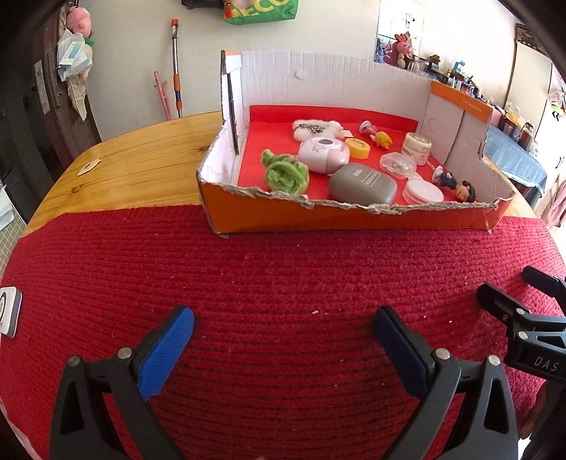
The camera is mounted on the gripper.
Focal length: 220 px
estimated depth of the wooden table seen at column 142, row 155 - 24.5 cm
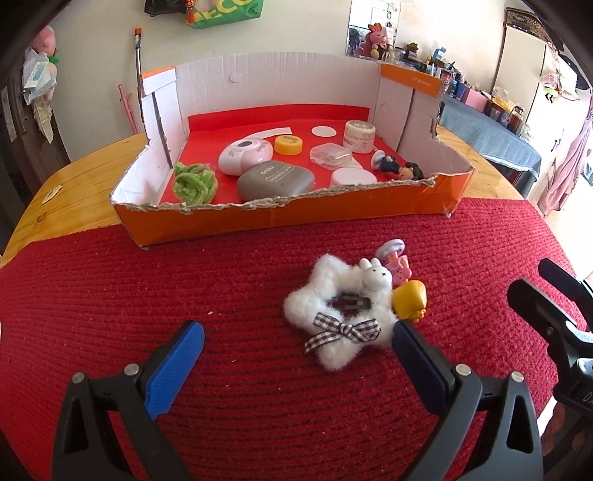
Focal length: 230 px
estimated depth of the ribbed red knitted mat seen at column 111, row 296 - 11.7 cm
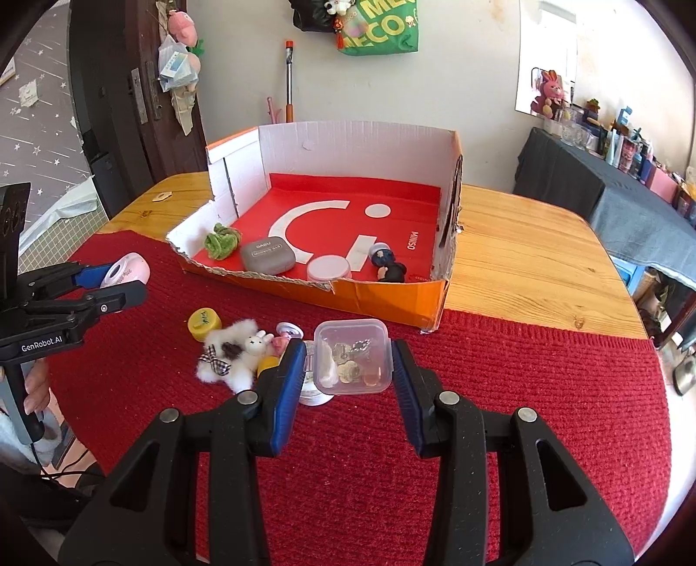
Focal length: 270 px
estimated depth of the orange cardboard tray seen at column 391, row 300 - 17.8 cm
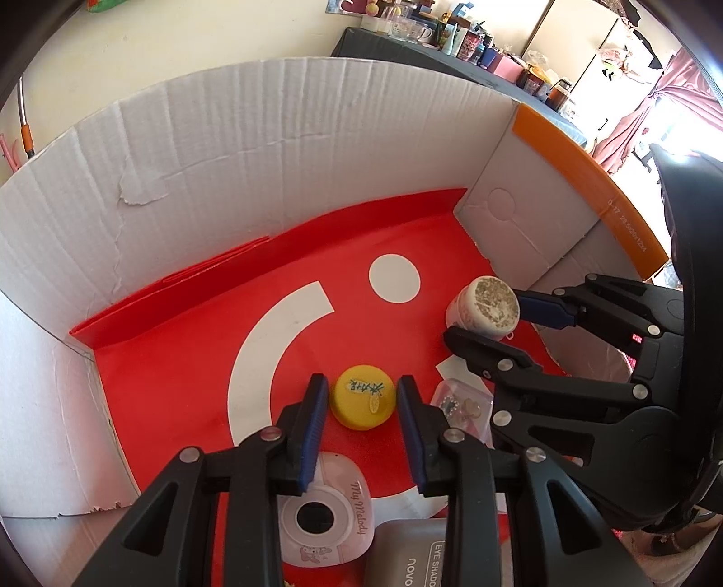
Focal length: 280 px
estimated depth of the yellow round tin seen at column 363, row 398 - 11.7 cm
